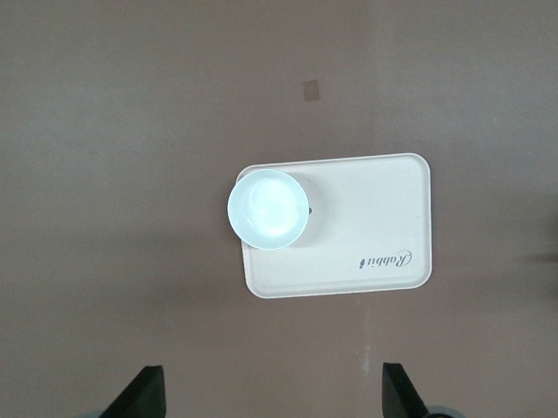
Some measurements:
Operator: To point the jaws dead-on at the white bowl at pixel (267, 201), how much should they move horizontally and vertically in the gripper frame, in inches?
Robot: 1.5 left and 2.9 up
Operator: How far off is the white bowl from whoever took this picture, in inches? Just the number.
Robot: 22.6
